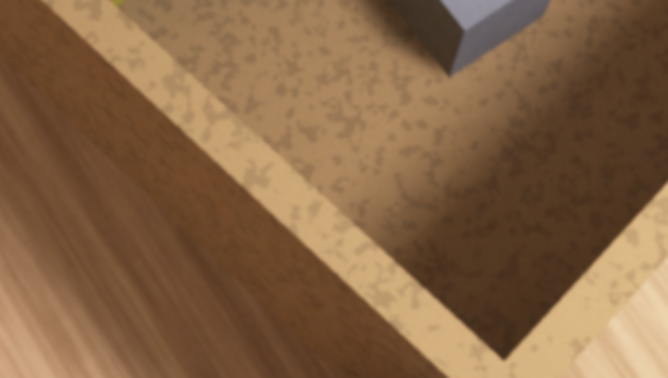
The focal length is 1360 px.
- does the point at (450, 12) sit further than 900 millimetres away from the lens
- no
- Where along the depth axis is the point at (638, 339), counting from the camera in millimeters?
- 441 millimetres
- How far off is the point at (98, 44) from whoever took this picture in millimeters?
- 334 millimetres
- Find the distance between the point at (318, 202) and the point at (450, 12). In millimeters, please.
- 122 millimetres
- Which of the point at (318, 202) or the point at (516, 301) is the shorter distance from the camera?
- the point at (318, 202)
